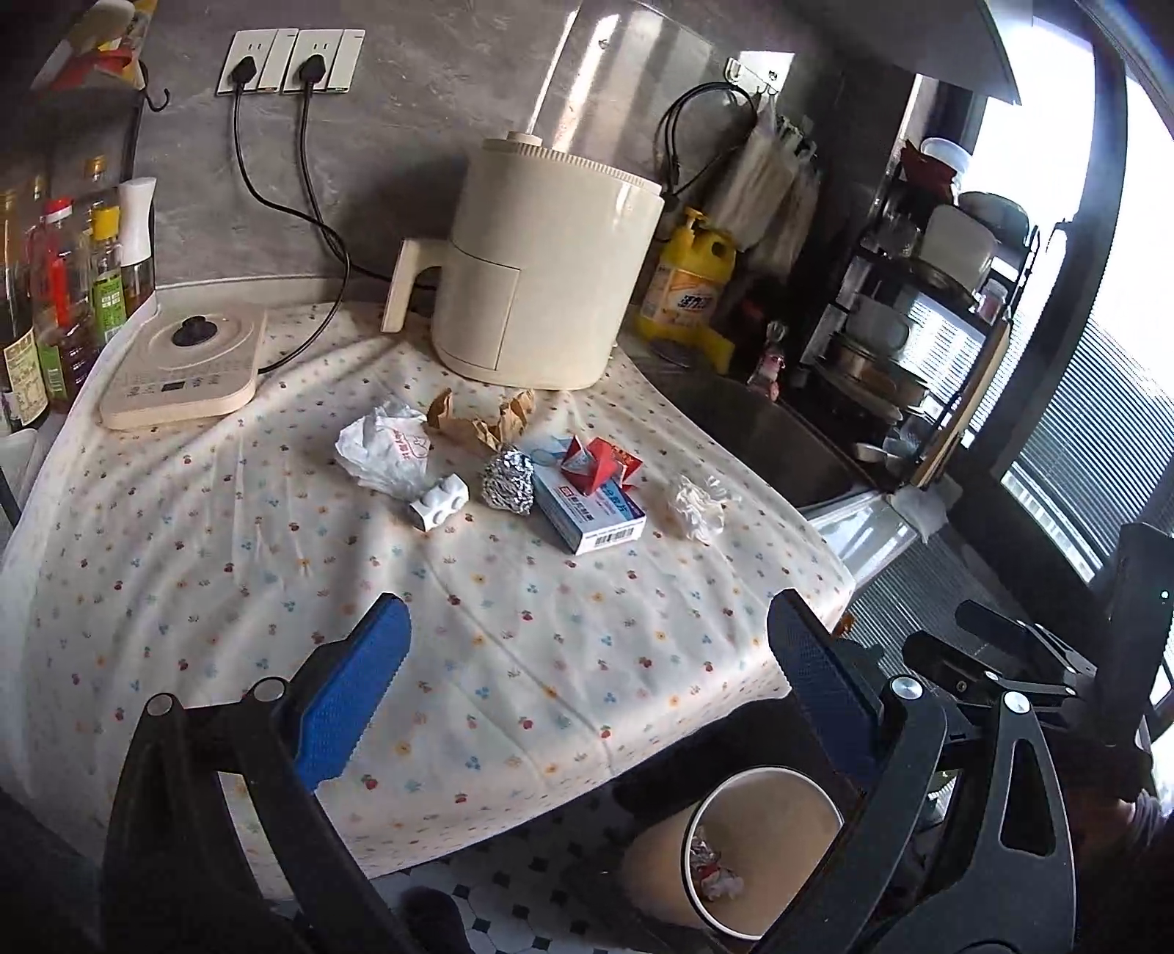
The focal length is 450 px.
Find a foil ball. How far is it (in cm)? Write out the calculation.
Pixel: (508, 481)
Opposite edges: (508, 449), (508, 511)
Size in pixels = 511 - 449 = 62 px
Real size ≈ 4.5 cm
Depth = focal length × real size / size in pixels = 450 × 4.5 / 62 = 32.7 cm
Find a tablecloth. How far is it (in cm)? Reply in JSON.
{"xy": [221, 529], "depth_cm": 22.7}
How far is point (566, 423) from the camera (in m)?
0.453
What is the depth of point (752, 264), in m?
0.751
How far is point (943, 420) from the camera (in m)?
0.516
